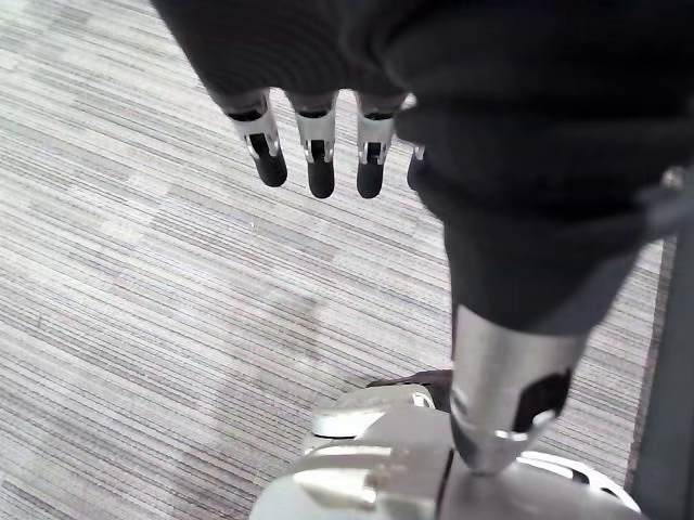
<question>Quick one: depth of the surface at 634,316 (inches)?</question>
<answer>23.1 in.</answer>
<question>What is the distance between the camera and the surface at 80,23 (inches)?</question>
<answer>28.4 in.</answer>
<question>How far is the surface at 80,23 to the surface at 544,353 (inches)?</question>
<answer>42.8 in.</answer>
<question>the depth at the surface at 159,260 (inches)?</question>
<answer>23.2 in.</answer>
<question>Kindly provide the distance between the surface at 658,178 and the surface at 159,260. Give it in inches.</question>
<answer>26.4 in.</answer>
